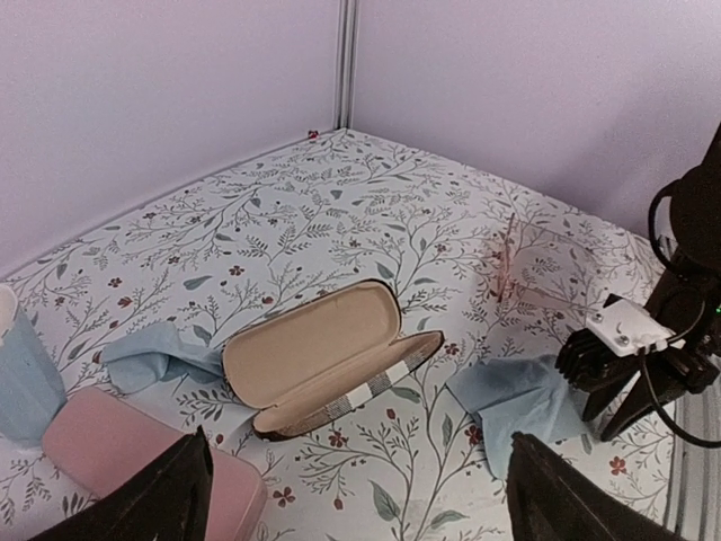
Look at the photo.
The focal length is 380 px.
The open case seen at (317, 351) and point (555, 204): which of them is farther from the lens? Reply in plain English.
Point (555, 204) is further.
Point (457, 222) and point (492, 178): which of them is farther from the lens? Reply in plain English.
Point (492, 178) is further.
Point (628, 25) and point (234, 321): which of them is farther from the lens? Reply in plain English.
Point (628, 25) is further.
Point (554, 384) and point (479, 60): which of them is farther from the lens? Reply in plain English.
Point (479, 60) is further.
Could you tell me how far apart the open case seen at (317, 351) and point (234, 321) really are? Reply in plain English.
About 94 mm, straight-line.
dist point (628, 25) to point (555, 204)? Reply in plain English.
My estimate is 346 mm.
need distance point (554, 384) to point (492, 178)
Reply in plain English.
About 456 mm, straight-line.
